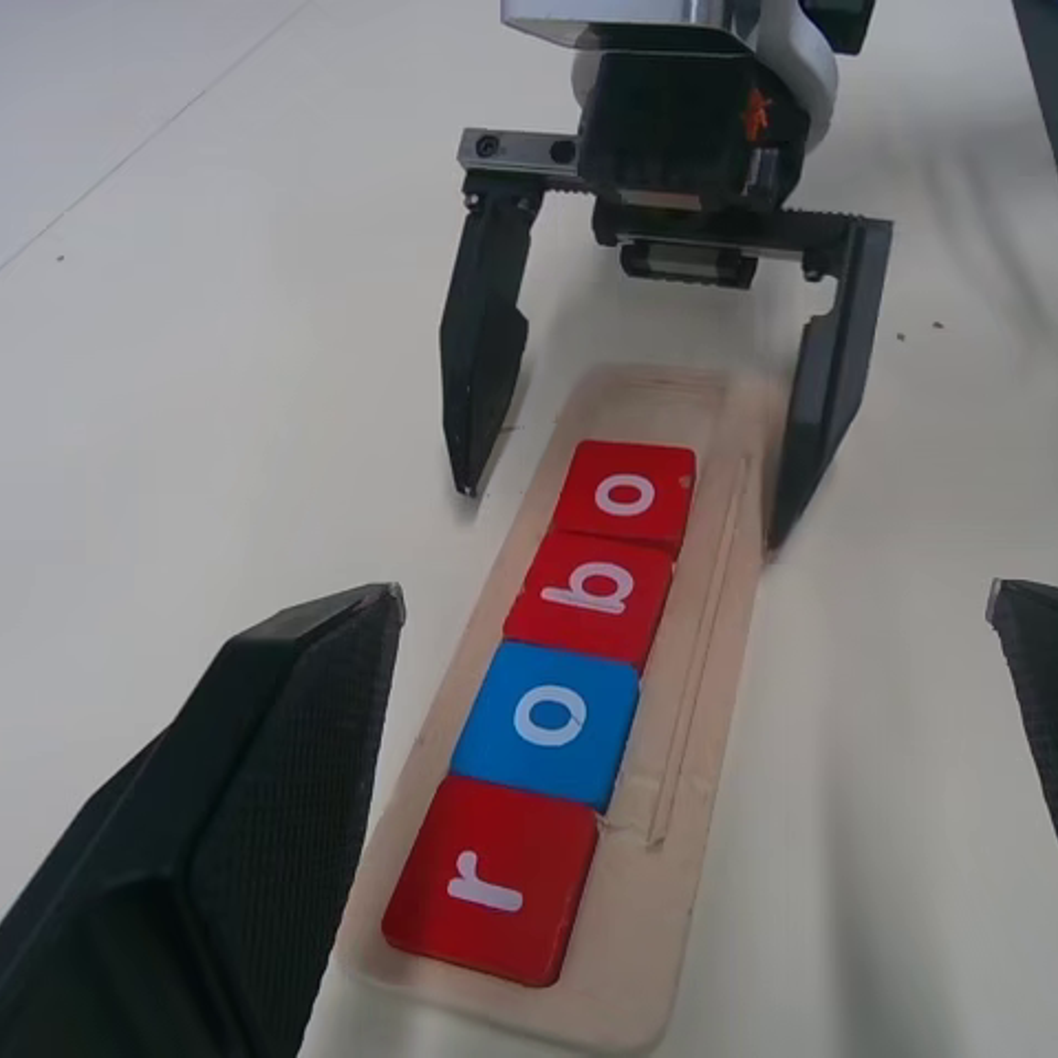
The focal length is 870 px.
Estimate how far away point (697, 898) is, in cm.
16.2
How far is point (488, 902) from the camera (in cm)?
14.7
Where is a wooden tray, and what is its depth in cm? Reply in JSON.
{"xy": [611, 997], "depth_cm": 14.4}
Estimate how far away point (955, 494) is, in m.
0.22
